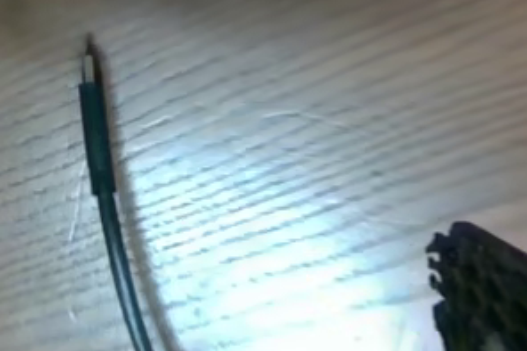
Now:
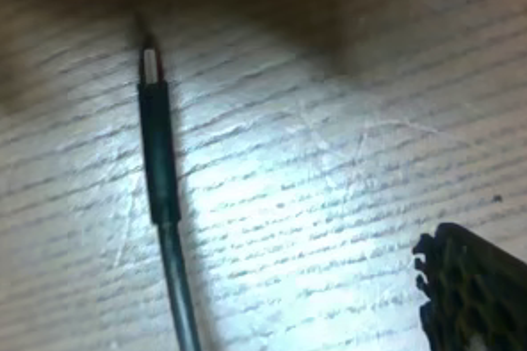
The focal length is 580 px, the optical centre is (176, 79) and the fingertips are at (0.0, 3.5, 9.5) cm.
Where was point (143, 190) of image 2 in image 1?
[90, 175]
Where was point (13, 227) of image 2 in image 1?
out of view
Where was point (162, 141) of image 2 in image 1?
[101, 131]
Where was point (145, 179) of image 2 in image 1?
[90, 165]
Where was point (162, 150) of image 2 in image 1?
[101, 138]
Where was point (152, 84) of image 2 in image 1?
[88, 83]
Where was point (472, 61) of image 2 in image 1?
[340, 62]
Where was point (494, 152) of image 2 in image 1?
[369, 135]
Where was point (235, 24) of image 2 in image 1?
[155, 36]
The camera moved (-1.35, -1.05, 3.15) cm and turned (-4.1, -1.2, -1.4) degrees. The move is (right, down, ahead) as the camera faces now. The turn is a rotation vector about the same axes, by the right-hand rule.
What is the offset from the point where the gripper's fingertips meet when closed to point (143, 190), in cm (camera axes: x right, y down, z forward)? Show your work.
In image 1: (90, 175)
Lens distortion: small
Without the rotation = (90, 175) rotated by (4.1, 1.2, 1.4) degrees = (101, 131)
Parallax in y = 131 - 190 = -59 px
Pixels from centre = 131 - 79 = 52 px
Depth = (focal length × move down - pixels from centre × move ahead) / parallax = (580 × (-1.05) - 52 × 3.15) / (-59) = (-609 - 163.8) / (-59) = -772.8 / (-59) = 13.1 cm
Right of the camera = (x - centre x) × depth / focal length = (143 - 176) × 13.1 / 580 = -0.7 cm
Down from the camera = (y - centre y) × depth / focal length = (190 - 79) × 13.1 / 580 = 2.5 cm
From the fingertips = (right, down, depth) - fingertips = (-0.7, 2.5, 13.1) - (0.0, 3.5, 9.5) = (-0.7, -1.0, 3.6) cm
Between the fingers? no
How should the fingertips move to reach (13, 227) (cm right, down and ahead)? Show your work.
In image 1: out of view, so can't triangulate
Depth by eye ≈ 13.4 cm
Right of the camera = (x - centre x) × depth / focal length = (13 - 176) × 13.4 / 580 = -3.8 cm
Down from the camera = (y - centre y) × depth / focal length = (227 - 79) × 13.4 / 580 = 3.4 cm
From the fingertips = (right, down, depth) - fingertips = (-3.8, 3.4, 13.4) - (0.0, 3.5, 9.5) = (-3.8, -0.1, 3.9) cm
Between the fingers? no
